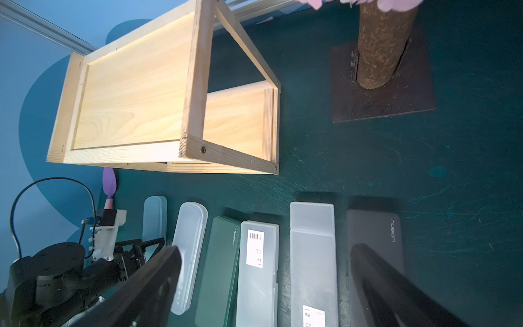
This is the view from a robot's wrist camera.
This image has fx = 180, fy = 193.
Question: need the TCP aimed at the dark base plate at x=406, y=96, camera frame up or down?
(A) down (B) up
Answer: B

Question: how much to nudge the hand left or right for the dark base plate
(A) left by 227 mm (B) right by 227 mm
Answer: B

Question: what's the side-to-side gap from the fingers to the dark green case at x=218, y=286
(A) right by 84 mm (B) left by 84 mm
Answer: B

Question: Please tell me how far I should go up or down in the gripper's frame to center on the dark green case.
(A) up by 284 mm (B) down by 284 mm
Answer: B

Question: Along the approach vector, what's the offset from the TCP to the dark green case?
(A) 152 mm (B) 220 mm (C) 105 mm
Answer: A

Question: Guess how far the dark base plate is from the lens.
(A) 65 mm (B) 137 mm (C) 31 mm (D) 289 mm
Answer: D

